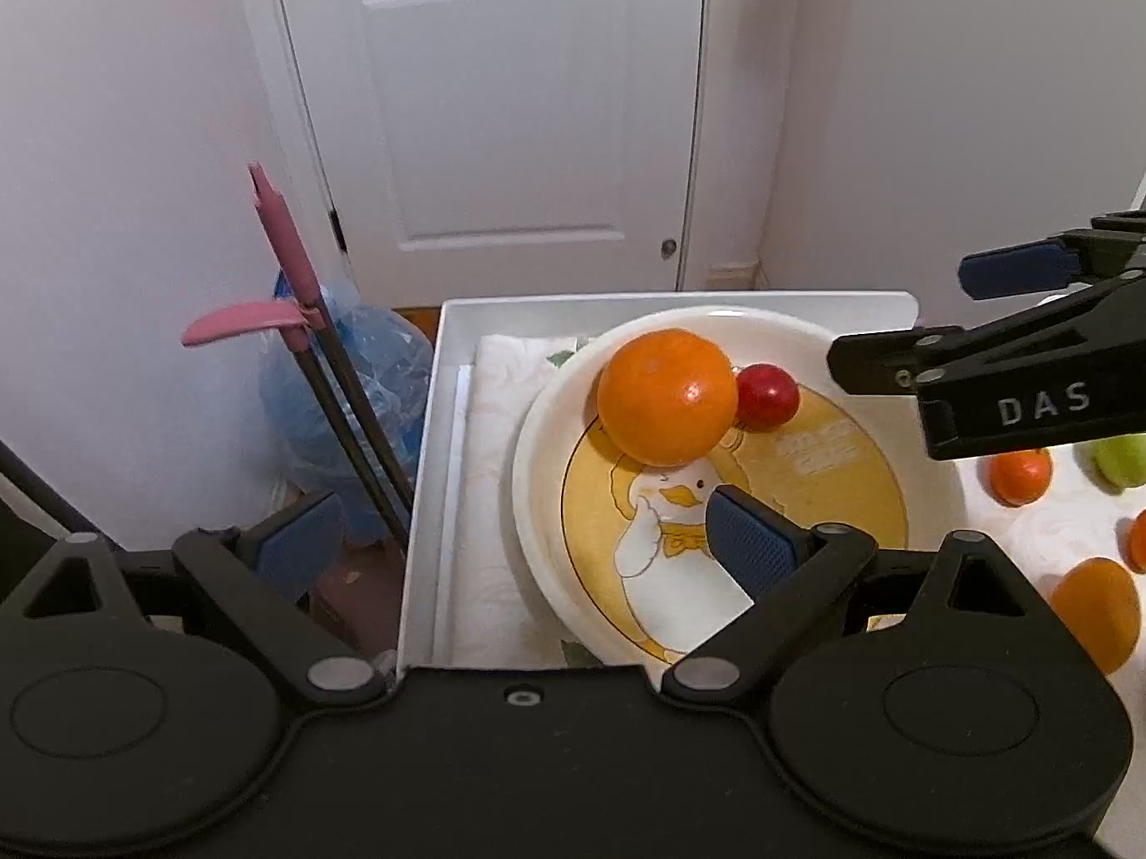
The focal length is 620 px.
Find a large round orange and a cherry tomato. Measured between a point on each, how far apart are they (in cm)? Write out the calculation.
Large round orange: pixel (668, 384), depth ≈ 25.0 cm
Cherry tomato: pixel (1020, 474), depth ≈ 23.3 cm
Difference across the image ≈ 19.5 cm
Depth difference = 25.0 - 23.3 = 1.7 cm
Straight-line distance = √(difference across the image² + depth difference²) = √(19.5² + 1.7²) = 19.6 cm
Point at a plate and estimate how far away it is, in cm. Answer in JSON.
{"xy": [608, 531], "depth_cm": 25.5}
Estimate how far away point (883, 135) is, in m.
0.757
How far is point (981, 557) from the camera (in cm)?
7.5
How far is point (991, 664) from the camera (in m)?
0.050
